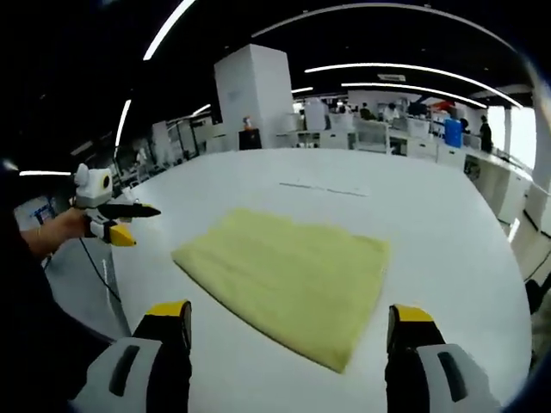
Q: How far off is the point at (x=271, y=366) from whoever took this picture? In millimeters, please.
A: 147 millimeters.
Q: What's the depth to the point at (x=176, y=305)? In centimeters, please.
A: 8.3 centimeters.
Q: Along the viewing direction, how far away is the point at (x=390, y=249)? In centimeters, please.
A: 27.2 centimeters.
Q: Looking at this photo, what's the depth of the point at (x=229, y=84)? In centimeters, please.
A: 234.4 centimeters.
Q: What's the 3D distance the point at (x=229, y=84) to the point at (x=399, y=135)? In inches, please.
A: 106.3 inches.
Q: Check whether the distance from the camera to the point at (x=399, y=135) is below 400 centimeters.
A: Yep.
